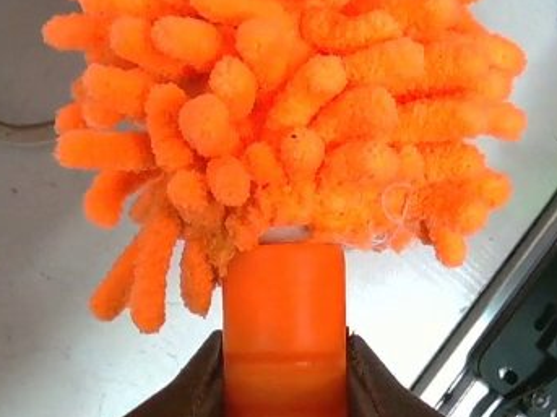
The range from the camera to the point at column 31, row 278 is 293mm.
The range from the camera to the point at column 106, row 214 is 133mm.
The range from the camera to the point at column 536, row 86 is 332mm.
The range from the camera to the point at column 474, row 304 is 319mm.
